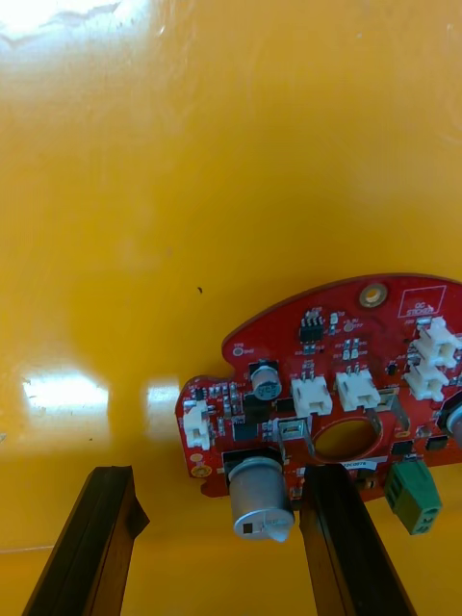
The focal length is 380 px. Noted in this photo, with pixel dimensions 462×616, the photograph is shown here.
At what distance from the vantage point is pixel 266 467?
102 mm

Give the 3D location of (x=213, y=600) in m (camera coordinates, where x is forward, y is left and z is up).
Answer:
(0.119, 0.003, -0.096)

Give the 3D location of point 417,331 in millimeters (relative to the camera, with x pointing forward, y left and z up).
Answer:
(86, -45, -8)

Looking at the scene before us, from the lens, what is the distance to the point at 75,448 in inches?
4.24

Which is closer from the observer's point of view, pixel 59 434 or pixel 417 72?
pixel 417 72

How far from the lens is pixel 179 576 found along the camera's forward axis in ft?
0.40

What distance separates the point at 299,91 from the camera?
0.08 metres

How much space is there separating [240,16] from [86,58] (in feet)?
0.10

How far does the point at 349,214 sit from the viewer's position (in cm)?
8.7

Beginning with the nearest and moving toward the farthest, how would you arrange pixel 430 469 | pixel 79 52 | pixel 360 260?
pixel 79 52 → pixel 360 260 → pixel 430 469

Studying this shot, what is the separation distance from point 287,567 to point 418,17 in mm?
153

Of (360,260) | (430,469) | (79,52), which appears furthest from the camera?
(430,469)

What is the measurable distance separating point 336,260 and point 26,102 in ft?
0.24

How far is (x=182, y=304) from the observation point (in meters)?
0.09

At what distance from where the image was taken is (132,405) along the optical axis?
0.10 metres

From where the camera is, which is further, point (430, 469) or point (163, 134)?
point (430, 469)

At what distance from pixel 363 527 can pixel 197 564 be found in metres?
0.07

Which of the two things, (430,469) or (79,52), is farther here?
(430,469)

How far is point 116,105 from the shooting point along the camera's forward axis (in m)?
0.07

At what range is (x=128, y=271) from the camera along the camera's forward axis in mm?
88

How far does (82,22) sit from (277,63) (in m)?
0.04

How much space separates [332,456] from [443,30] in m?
0.11

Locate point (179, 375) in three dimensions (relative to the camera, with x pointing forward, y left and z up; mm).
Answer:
(101, 11, -21)
